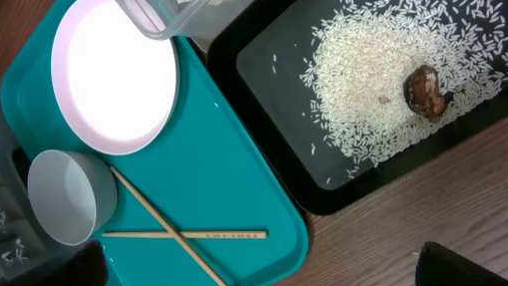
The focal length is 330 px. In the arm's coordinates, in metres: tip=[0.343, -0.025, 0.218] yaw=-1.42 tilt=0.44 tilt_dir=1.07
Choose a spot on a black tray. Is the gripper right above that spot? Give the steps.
Black tray: at (319, 200)
Spot straight below the gripper: (345, 139)
Error right in the image ≈ -0.021 m
Error up in the image ≈ -0.059 m
Image right, in the arm's axes = (cos(yaw), sin(yaw)) = (cos(-1.42), sin(-1.42)) = (0.150, -0.989)
Image up, in the arm's axes = (-sin(yaw), cos(yaw)) = (0.989, 0.150)
Move = error right · image right + error up · image up = -0.021 · (0.150, -0.989) + (-0.059) · (0.989, 0.150) = (-0.062, 0.012) m
New position = tip + move = (0.343, -0.025) + (-0.062, 0.012) = (0.281, -0.013) m
Distance to move = √((-0.062)² + 0.012²) = 0.063 m
Lined up (within 0.02 m)? 0.063 ≥ 0.02, so no
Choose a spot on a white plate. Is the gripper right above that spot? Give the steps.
White plate: at (114, 66)
Spot straight below the gripper: (345, 139)
Error right in the image ≈ -0.272 m
Error up in the image ≈ 0.070 m
Image right, in the arm's axes = (cos(yaw), sin(yaw)) = (cos(-1.42), sin(-1.42)) = (0.150, -0.989)
Image up, in the arm's axes = (-sin(yaw), cos(yaw)) = (0.989, 0.150)
Move = error right · image right + error up · image up = -0.272 · (0.150, -0.989) + 0.070 · (0.989, 0.150) = (0.028, 0.280) m
New position = tip + move = (0.343, -0.025) + (0.028, 0.280) = (0.371, 0.255) m
Distance to move = √(0.028² + 0.280²) = 0.281 m
Lined up (within 0.02 m)? 0.281 ≥ 0.02, so no
